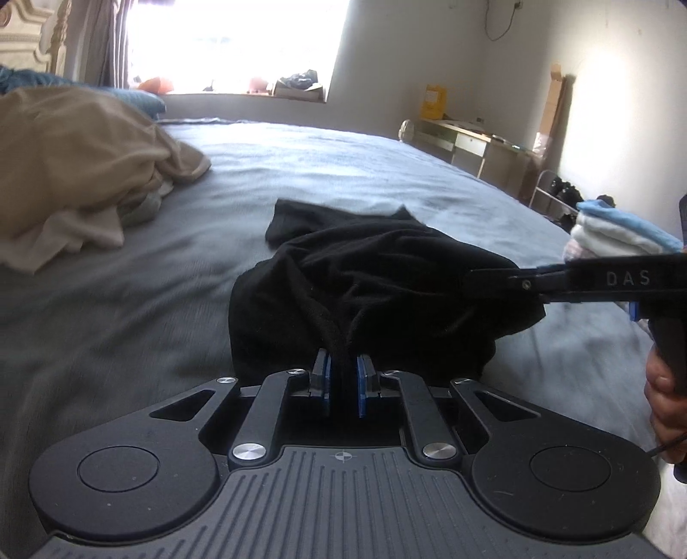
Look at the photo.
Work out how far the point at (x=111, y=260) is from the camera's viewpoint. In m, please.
0.285 m
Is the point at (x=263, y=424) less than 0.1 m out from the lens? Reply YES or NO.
YES
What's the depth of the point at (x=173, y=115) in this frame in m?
1.769 m
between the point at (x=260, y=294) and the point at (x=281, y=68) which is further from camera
the point at (x=281, y=68)
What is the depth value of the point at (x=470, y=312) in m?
0.183 m
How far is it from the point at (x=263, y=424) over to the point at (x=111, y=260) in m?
0.323 m
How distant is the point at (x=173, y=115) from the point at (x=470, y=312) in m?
2.343 m
